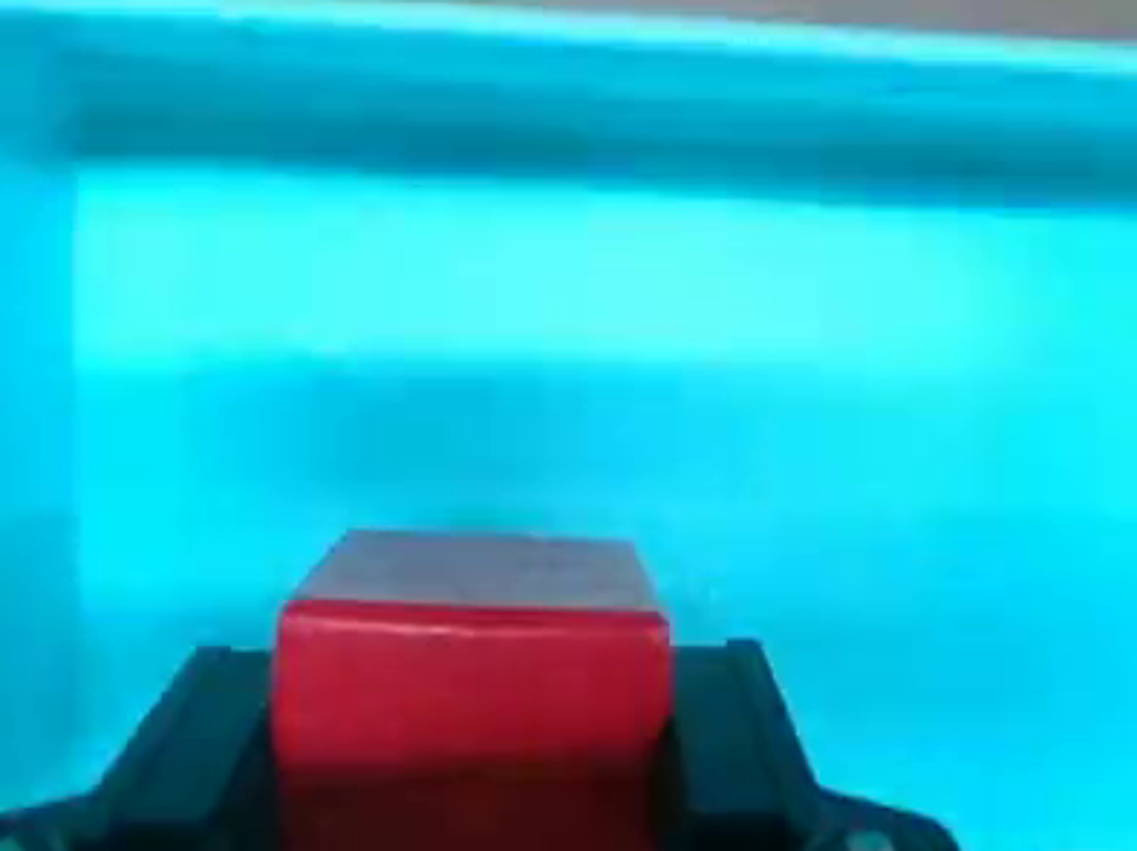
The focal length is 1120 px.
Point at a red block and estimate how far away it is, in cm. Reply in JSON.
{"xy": [468, 682], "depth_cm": 12.2}
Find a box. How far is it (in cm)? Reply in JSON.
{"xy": [1014, 379], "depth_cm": 26.0}
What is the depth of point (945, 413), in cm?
26.0
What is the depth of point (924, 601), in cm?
26.6
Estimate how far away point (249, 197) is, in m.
0.25
